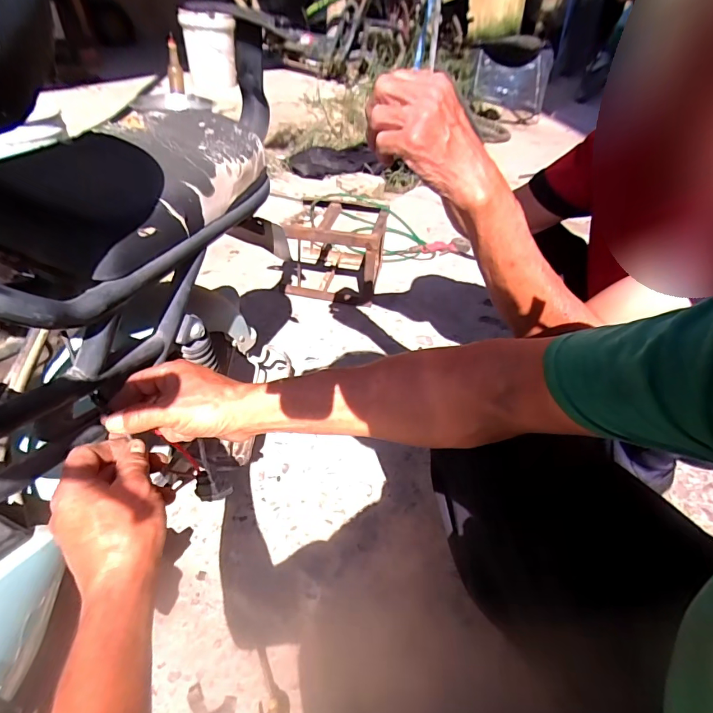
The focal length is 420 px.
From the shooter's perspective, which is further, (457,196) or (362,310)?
(362,310)

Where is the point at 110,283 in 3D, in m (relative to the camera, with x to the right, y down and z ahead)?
(-0.197, -0.059, 0.330)

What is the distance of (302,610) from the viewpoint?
23.68 inches

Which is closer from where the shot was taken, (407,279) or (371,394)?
(371,394)

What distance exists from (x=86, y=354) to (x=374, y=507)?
55.1cm

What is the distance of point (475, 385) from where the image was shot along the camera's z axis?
13.99 inches

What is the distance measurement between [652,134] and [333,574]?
0.700m

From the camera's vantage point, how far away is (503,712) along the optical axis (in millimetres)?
541

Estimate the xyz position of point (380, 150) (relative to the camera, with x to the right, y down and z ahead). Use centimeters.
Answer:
(2.2, -19.6, 40.0)

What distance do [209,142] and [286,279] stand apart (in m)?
0.899

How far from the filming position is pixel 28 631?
1.254ft

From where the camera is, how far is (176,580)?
24.42 inches

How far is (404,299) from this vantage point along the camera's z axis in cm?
135.4

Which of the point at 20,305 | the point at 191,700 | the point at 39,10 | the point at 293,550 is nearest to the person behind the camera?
the point at 39,10

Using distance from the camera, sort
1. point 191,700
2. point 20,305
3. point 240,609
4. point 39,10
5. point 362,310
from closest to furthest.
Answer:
point 39,10
point 20,305
point 191,700
point 240,609
point 362,310

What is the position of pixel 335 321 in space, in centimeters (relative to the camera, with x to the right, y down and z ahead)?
(-6.0, -9.9, 116.8)

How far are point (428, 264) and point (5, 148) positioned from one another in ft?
4.171

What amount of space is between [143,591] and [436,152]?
0.417 metres

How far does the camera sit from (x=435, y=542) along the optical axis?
704mm

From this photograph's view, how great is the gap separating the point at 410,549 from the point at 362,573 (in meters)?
0.092

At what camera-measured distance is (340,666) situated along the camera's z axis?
0.560 metres

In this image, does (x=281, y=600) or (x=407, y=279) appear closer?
(x=281, y=600)

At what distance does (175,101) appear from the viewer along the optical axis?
6.804 feet
